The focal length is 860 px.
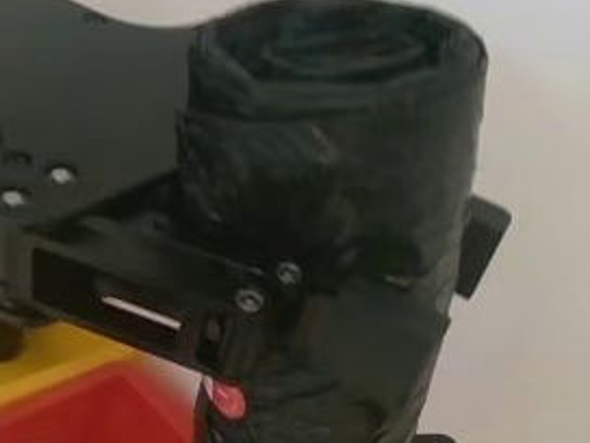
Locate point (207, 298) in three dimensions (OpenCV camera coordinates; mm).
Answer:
(-14, 12, 132)

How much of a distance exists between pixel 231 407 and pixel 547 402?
0.635ft

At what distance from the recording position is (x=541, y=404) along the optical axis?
12.52 inches

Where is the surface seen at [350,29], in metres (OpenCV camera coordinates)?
(0.008, -0.030, 0.138)

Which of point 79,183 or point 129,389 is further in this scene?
point 129,389

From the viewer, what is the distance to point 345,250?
0.135 meters

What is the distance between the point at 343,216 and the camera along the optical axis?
131 mm

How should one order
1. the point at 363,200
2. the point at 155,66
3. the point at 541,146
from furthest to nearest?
the point at 541,146
the point at 155,66
the point at 363,200

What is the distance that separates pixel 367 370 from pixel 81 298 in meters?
0.049

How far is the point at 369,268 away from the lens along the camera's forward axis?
0.138 meters

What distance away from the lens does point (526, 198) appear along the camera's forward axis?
307mm

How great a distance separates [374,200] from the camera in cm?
13.0

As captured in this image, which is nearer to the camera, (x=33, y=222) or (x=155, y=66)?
(x=33, y=222)

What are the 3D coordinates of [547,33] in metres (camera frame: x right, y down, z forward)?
(0.080, -0.059, 0.290)

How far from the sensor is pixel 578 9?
0.281m

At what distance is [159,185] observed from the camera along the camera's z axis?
5.72 inches

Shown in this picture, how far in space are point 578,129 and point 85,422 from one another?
11.63 inches

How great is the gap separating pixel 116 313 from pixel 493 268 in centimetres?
20.9

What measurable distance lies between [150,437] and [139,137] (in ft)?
1.075

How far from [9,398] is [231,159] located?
33.2 cm

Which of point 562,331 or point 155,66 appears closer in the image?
point 155,66

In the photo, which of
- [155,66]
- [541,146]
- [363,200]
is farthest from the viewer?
[541,146]

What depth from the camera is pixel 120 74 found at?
168mm
